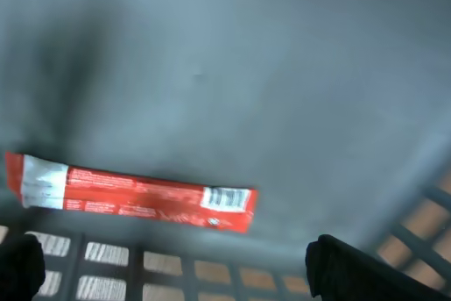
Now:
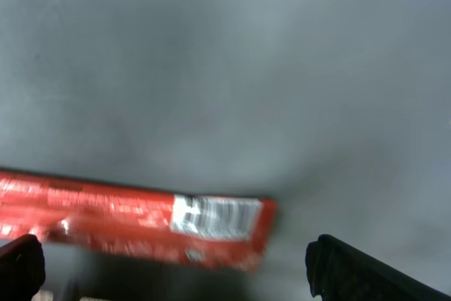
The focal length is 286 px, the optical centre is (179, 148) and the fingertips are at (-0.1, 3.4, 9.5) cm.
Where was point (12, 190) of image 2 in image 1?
[116, 184]
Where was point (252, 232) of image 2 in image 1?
[245, 207]
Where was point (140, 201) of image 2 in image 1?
[185, 190]
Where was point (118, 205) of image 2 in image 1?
[173, 192]
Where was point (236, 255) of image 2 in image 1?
[236, 221]
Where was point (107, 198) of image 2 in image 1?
[168, 188]
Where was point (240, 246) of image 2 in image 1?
[238, 215]
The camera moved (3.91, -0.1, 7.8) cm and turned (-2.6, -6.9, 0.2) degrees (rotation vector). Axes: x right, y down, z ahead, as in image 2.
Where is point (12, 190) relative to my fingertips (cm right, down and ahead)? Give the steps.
Match in image 1: (116, 184)
Lens distortion: small
With the camera's turn undone = (116, 184) rotated by (2.6, 6.9, -0.2) degrees = (152, 170)
Parallax in x = 152 - 12 = 140 px
Pixels from centre = 152 - 179 = -27 px
Depth = (focal length × move right - pixels from centre × move ahead) / parallax = (286 × 3.91 - (-27) × 7.8) / 140 = (1118.26 - (-210.6)) / 140 = 1328.86 / 140 = 9.5 cm
Right of the camera = (x - centre x) × depth / focal length = (12 - 179) × 9.5 / 286 = -5.5 cm
Down from the camera = (y - centre y) × depth / focal length = (190 - 148) × 9.5 / 286 = 1.4 cm
Offset = (right, down, depth) - fingertips = (-5.5, 1.4, 9.5) - (-0.1, 3.4, 9.5) = (-5.4, -2.0, 0.0) cm
Between the fingers? no
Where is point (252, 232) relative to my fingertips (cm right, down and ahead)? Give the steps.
Match in image 1: (245, 207)
Lens distortion: small
With the camera's turn undone = (245, 207) rotated by (2.6, 6.9, -0.2) degrees = (282, 195)
Parallax in y = 195 - 232 = -37 px
Pixels from centre = 195 - 148 = 47 px
Depth = (focal length × move down - pixels from centre × move ahead) / parallax = (286 × (-0.1) - 47 × 7.8) / (-37) = (-28.6 - 366.6) / (-37) = -395.2 / (-37) = 10.7 cm
Right of the camera = (x - centre x) × depth / focal length = (252 - 179) × 10.7 / 286 = 2.7 cm
Down from the camera = (y - centre y) × depth / focal length = (232 - 148) × 10.7 / 286 = 3.1 cm
Offset = (right, down, depth) - fingertips = (2.7, 3.1, 10.7) - (-0.1, 3.4, 9.5) = (2.8, -0.3, 1.2) cm
Between the fingers? maybe
